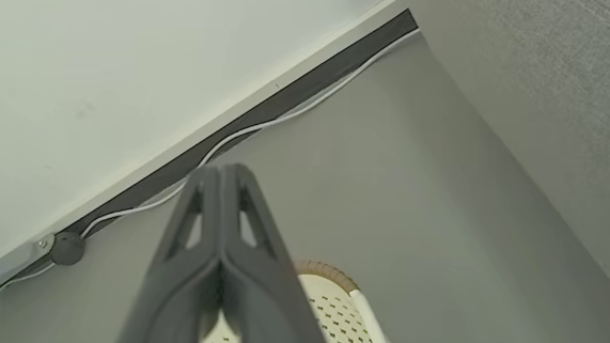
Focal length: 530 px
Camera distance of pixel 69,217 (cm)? It's 79 cm away.
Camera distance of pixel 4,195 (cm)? It's 74 cm away.
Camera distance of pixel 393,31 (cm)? It's 68 cm away.
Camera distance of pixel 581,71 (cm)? It's 24 cm away.
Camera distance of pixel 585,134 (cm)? It's 25 cm away.
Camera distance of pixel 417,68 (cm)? It's 66 cm away.
